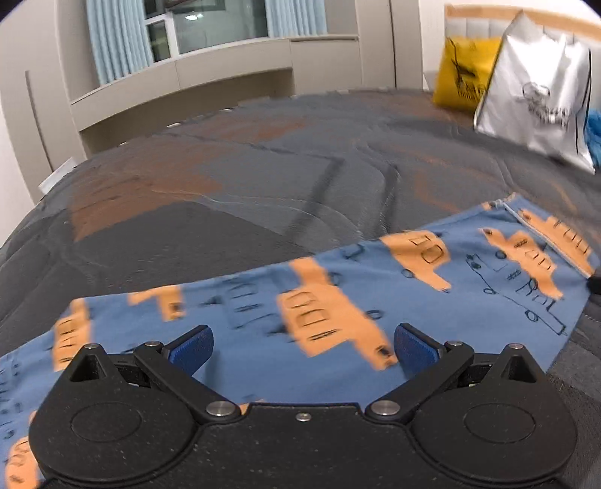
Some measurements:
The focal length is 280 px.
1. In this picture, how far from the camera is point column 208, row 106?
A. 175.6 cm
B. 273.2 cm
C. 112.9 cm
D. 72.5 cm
A
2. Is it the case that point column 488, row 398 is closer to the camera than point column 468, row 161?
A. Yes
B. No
A
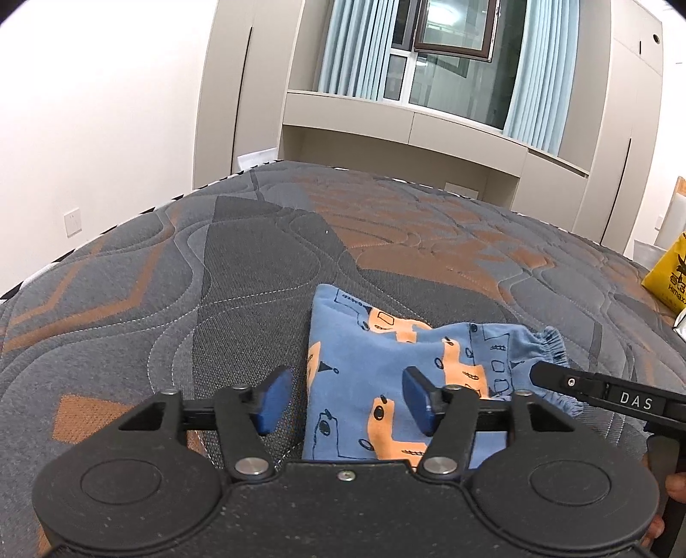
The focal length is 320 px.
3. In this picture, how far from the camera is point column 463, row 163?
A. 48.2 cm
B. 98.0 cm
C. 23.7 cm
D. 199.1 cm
D
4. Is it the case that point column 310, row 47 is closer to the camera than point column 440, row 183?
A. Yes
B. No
A
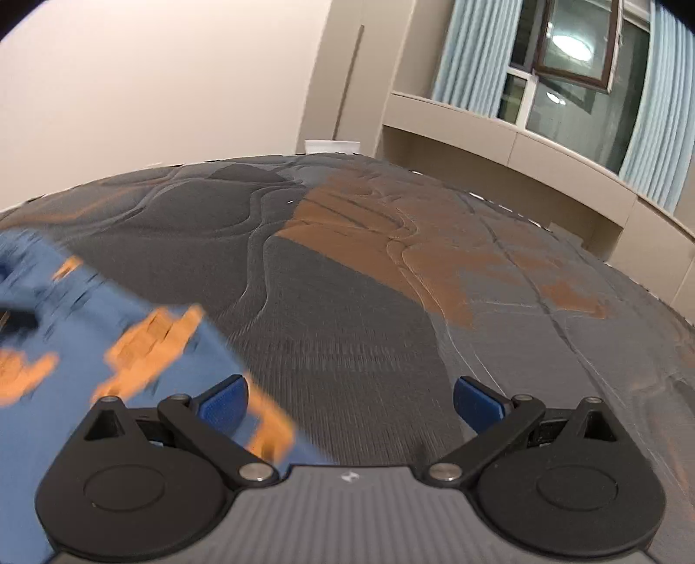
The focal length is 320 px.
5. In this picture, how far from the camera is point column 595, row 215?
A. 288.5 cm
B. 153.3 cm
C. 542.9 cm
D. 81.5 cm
B
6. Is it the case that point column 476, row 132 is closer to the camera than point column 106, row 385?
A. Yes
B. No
B
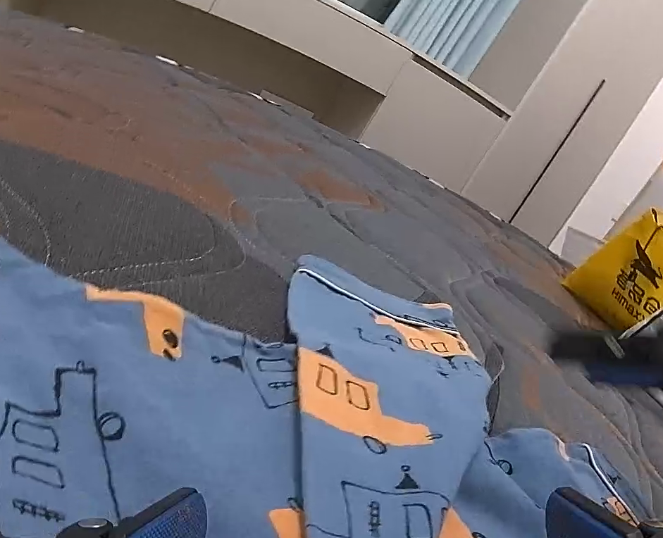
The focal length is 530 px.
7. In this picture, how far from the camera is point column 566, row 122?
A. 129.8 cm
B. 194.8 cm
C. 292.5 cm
B
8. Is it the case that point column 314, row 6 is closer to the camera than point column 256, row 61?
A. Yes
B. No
A
